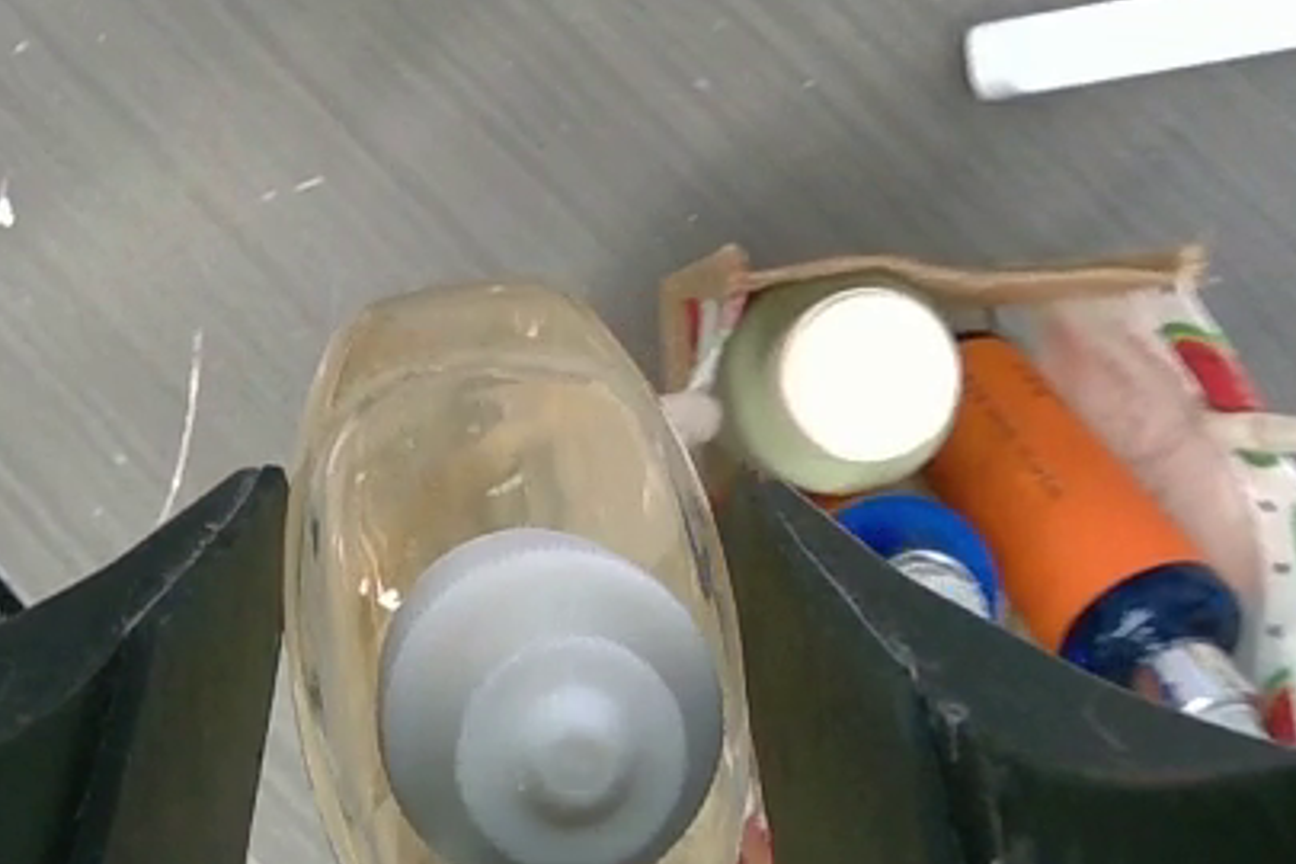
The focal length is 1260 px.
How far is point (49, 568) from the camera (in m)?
0.511
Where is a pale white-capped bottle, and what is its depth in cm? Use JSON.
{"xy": [513, 616], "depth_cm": 11.7}
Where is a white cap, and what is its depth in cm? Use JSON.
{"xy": [548, 680], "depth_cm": 11.2}
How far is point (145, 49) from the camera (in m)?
0.520
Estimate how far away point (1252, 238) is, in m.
0.489
